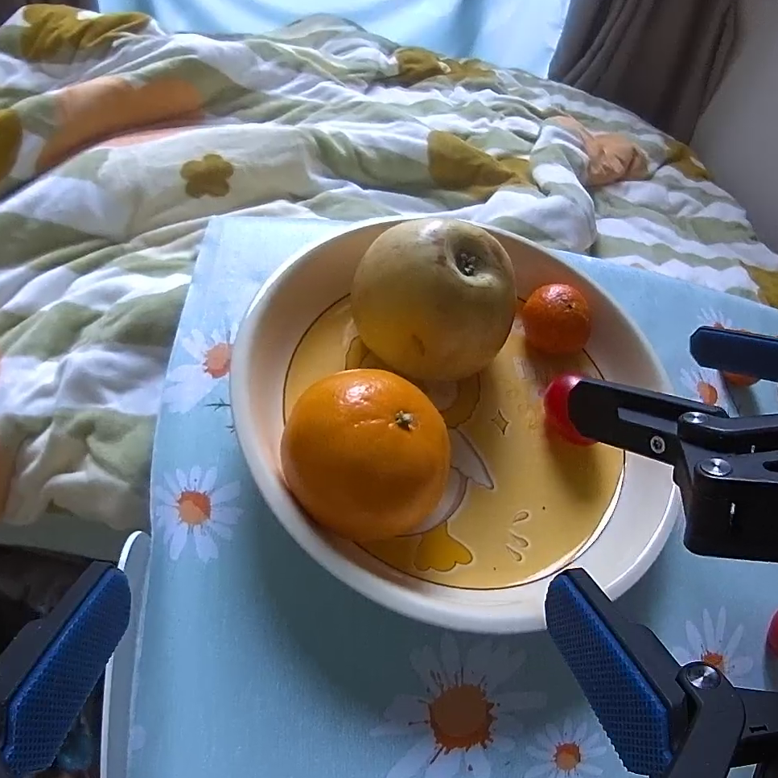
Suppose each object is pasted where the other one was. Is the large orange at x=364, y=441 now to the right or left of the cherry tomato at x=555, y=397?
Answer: right
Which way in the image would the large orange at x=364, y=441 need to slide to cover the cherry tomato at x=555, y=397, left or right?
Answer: right
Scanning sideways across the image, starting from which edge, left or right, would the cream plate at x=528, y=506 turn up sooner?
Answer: right
